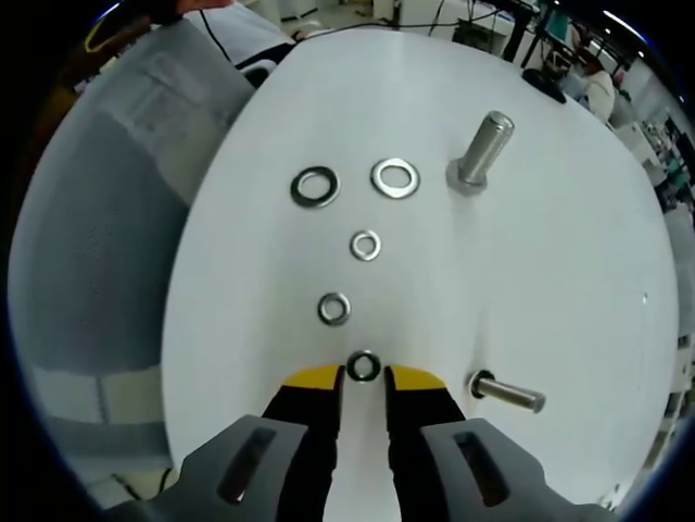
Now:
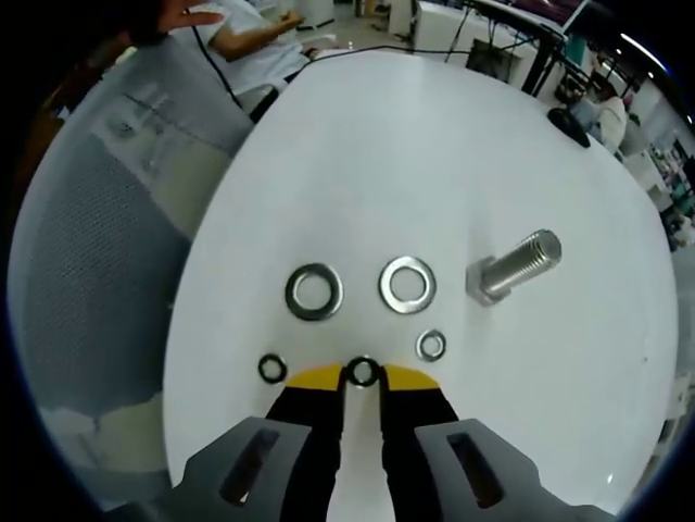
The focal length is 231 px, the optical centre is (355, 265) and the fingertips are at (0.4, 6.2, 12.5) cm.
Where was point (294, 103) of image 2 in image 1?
[292, 70]
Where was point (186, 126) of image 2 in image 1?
[193, 96]
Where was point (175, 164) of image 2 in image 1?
[181, 133]
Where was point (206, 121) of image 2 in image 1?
[213, 90]
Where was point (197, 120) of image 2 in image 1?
[204, 90]
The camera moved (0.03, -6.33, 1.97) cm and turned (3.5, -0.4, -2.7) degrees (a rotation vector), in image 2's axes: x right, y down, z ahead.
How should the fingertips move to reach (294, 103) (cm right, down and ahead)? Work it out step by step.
Same point in image 1: (292, 70)
Lens distortion: too large to triangulate
Depth ≈ 20.7 cm
Right of the camera ≈ -6.9 cm
Down from the camera ≈ -18.3 cm
From the fingertips = (right, down, depth) − fingertips = (-6.9, -18.3, 20.7) − (0.4, 6.2, 12.5) = (-7.3, -24.5, 8.2) cm
Between the fingers? no
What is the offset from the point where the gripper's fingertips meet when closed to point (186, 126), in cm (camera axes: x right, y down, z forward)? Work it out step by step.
Same point in image 1: (193, 96)
Lens distortion: too large to triangulate
Depth ≈ 14.7 cm
Right of the camera ≈ -16.5 cm
Down from the camera ≈ -13.6 cm
From the fingertips = (right, down, depth) − fingertips = (-16.5, -13.6, 14.7) − (0.4, 6.2, 12.5) = (-16.9, -19.8, 2.2) cm
Between the fingers? no
